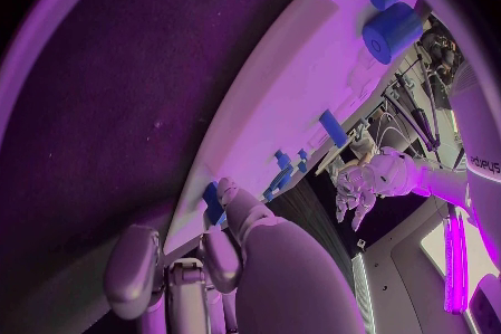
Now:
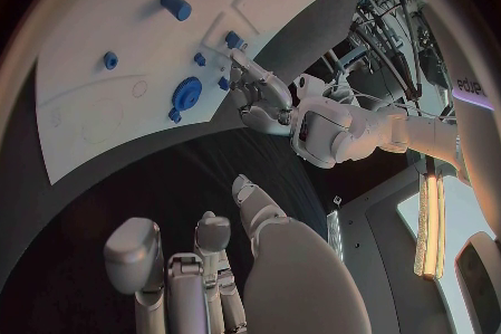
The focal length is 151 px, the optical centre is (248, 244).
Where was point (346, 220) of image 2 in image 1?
[371, 263]
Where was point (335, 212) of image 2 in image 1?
[359, 255]
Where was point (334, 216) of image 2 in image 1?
[358, 259]
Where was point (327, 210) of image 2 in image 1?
[351, 254]
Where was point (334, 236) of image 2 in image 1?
[360, 280]
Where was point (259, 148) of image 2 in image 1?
[290, 200]
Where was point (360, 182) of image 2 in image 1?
[383, 223]
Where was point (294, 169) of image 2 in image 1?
[320, 217]
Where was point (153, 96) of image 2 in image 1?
[264, 180]
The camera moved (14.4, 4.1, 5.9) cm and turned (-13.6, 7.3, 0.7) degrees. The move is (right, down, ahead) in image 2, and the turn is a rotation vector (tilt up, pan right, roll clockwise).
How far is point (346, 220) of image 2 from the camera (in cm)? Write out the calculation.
Match in image 1: (371, 263)
Lens distortion: too large to triangulate
Depth ≈ 220.2 cm
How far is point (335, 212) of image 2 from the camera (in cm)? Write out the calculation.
Match in image 1: (359, 255)
Lens distortion: too large to triangulate
Depth ≈ 257.8 cm
